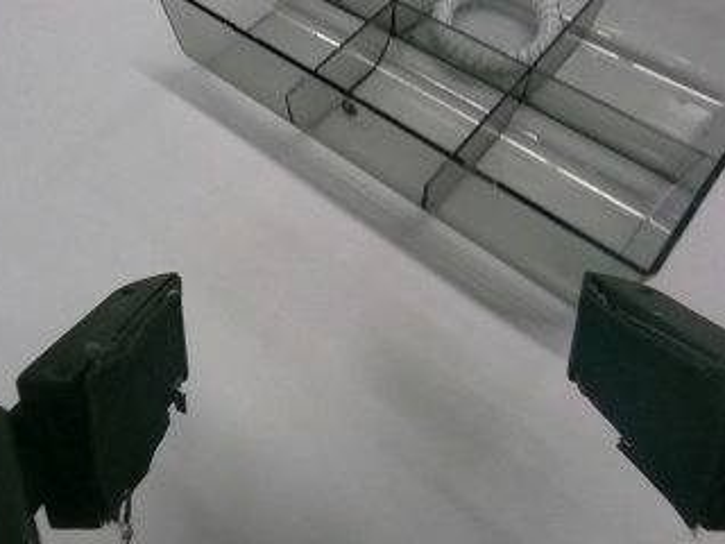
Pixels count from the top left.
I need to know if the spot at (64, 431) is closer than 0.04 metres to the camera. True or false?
false
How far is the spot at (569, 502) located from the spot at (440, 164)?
0.101 metres
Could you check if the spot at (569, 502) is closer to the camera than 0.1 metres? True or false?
false
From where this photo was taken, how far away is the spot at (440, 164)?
0.139 metres
